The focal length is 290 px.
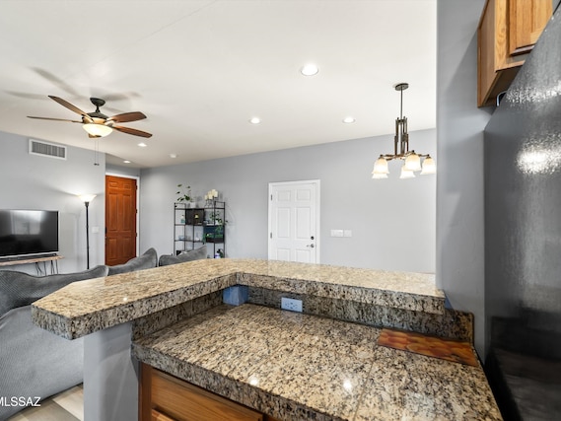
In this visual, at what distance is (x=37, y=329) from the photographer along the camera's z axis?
191cm

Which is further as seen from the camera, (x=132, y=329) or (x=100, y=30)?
(x=100, y=30)

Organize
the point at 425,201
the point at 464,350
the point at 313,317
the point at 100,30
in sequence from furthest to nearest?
the point at 425,201, the point at 100,30, the point at 313,317, the point at 464,350

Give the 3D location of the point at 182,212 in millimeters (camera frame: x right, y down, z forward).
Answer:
(-2253, 46, 6517)

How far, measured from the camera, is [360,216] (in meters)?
4.66

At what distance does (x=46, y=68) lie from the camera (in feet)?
7.79

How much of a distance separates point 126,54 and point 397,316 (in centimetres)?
257

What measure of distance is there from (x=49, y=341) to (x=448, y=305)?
248cm

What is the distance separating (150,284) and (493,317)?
1179 mm

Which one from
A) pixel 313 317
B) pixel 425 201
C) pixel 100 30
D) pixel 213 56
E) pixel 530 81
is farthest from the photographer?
pixel 425 201

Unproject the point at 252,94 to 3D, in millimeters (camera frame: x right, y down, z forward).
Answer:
(-291, -1205, 2964)

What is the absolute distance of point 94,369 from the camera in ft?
3.10

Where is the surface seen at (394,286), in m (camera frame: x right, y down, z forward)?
(0.45, 0.30, 1.15)

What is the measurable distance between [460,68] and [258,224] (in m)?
4.66

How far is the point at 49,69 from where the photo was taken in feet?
7.83

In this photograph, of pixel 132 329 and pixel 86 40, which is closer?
pixel 132 329

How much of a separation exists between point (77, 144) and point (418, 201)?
5690 mm

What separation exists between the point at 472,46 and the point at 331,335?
1.21 m

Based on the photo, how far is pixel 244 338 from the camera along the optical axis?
102cm

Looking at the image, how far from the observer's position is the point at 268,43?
2.12m

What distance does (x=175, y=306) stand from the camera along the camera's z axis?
3.75 ft

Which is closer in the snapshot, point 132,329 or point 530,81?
point 530,81

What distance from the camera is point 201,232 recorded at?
6.19m
